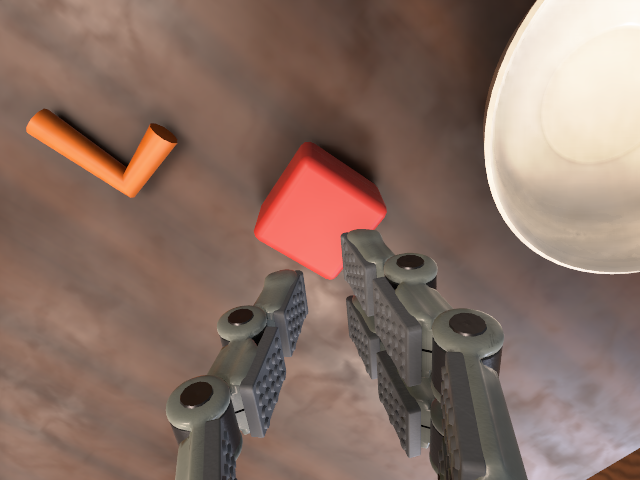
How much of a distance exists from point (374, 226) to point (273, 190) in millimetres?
59

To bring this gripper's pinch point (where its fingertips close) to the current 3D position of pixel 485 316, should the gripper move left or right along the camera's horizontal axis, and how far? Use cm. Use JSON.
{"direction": "right", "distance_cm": 3.5}

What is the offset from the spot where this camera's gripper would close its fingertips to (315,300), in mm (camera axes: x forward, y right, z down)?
(129, -5, 19)

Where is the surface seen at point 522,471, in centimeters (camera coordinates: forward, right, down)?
(6.6, 3.2, 3.7)

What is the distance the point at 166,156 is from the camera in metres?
0.220

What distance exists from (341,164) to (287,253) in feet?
0.185

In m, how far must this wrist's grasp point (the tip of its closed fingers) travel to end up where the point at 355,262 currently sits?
0.023

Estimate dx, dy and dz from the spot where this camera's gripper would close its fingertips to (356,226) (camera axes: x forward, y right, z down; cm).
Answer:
(6.2, 1.6, -2.8)

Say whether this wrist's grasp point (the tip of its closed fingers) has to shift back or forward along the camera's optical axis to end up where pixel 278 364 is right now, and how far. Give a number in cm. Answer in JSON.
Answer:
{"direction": "back", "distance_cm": 2.6}

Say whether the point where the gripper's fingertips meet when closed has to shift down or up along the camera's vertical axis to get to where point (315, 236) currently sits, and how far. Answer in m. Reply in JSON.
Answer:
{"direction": "up", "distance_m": 0.023}

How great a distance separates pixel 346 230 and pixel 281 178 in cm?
4.6

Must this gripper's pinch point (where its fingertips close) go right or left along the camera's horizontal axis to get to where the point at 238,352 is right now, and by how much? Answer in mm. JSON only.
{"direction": "left", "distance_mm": 24}

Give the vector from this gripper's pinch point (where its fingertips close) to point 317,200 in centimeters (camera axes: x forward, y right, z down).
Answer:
(5.5, -0.3, -4.0)

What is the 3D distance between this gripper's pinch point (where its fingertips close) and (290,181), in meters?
0.074

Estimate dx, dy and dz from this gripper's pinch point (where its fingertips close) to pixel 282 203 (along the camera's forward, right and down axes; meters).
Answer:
(0.056, -0.020, -0.039)

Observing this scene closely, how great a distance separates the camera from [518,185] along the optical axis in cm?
22.1

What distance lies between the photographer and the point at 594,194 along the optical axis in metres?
0.229

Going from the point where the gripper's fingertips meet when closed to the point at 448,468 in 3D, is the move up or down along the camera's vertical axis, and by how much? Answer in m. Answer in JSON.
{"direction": "down", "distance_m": 0.021}

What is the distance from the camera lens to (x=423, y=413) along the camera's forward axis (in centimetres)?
10.7

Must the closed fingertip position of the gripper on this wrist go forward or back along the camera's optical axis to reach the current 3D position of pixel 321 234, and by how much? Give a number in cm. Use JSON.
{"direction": "forward", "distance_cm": 6.3}
